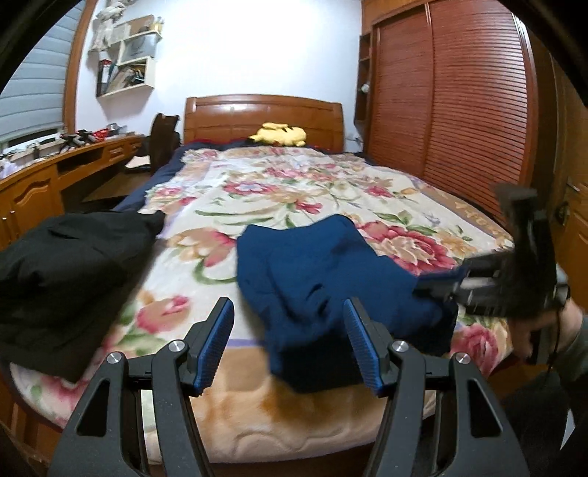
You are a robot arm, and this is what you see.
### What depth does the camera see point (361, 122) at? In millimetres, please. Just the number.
1720

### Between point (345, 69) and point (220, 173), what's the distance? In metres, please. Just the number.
1.660

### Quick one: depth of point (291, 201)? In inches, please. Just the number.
25.5

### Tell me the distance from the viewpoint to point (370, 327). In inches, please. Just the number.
3.3

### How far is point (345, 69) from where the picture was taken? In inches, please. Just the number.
60.8

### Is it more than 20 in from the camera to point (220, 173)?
Yes

